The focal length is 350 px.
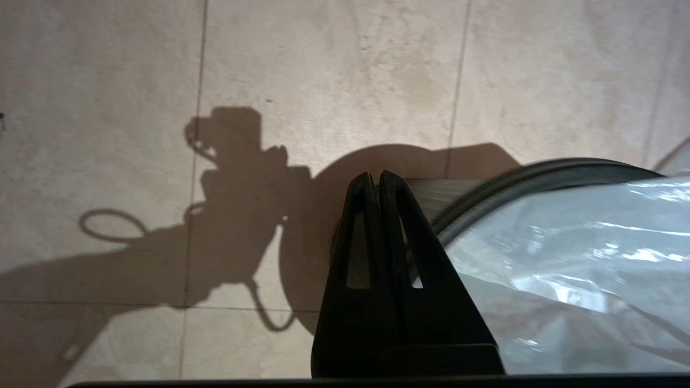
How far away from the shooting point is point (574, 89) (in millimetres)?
471

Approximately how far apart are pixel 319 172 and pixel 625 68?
449 millimetres

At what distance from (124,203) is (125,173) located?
0.112 ft

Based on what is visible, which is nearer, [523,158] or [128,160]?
[128,160]

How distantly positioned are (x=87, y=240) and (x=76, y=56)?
0.648 feet

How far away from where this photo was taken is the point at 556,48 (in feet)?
1.503

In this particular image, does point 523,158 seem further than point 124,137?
Yes

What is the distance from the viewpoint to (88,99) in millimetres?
372

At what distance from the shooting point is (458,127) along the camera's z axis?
0.447 metres

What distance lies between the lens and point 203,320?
0.421m

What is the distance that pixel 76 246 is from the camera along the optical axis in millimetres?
387

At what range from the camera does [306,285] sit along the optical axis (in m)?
0.438

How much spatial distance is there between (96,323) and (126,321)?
32 mm

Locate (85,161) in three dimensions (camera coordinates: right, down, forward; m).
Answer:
(-0.282, -0.042, 0.379)

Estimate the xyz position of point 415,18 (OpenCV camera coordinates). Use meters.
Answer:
(0.085, -0.220, 0.421)

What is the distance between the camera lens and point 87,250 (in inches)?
15.34

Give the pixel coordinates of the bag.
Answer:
[566,258]
